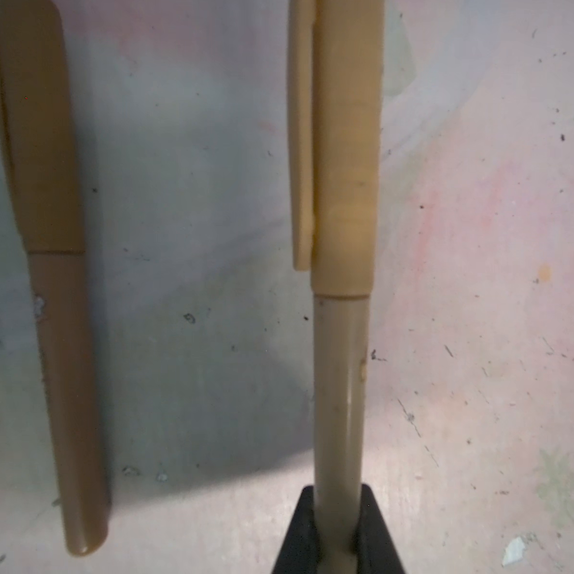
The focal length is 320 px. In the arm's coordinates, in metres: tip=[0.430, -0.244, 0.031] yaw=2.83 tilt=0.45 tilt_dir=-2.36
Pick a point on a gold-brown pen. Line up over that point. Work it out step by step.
Gold-brown pen: pixel (29, 51)
Spot straight below the gripper: (330, 499)
Gap right in the image ≈ -0.075 m
Gap up in the image ≈ 0.112 m
Image right, in the arm's axes = (cos(yaw), sin(yaw)) = (cos(2.83), sin(2.83)) = (-0.952, 0.307)
Image up, in the arm's axes = (-sin(yaw), cos(yaw)) = (-0.307, -0.952)
Move = gap right × image right + gap up × image up = -0.075 × (-0.952, 0.307) + 0.112 × (-0.307, -0.952) = (0.037, -0.130) m
Target = tip + move = (0.430, -0.244) + (0.037, -0.130) = (0.467, -0.374) m
Length of the move = √(0.037² + (-0.130)²) = 0.135 m
Lined up before moving (within 0.02 m)? 0.135 ≥ 0.02, so no
